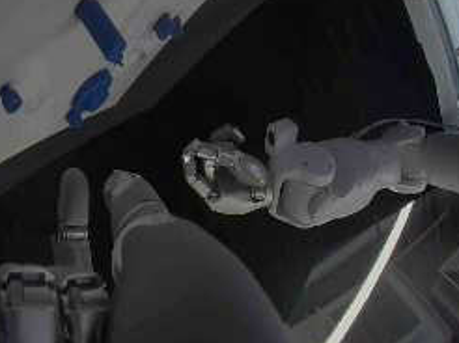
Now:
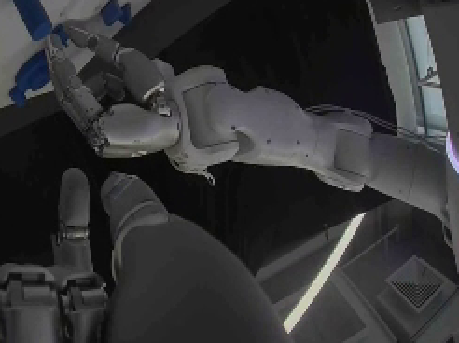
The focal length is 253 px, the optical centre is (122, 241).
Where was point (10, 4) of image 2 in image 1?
[79, 26]
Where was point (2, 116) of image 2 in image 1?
[58, 140]
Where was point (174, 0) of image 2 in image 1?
[217, 7]
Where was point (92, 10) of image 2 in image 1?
[145, 26]
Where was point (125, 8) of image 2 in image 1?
[176, 20]
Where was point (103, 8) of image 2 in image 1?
[156, 23]
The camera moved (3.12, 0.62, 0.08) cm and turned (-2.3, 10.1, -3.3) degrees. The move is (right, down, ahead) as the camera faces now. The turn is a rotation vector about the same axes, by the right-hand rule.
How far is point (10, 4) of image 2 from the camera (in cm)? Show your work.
Same point in image 1: (79, 26)
Lens distortion: too large to triangulate
Estimated depth ≈ 14.9 cm
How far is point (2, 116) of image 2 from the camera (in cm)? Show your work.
Same point in image 1: (58, 140)
Lens distortion: too large to triangulate
Estimated depth ≈ 39.3 cm
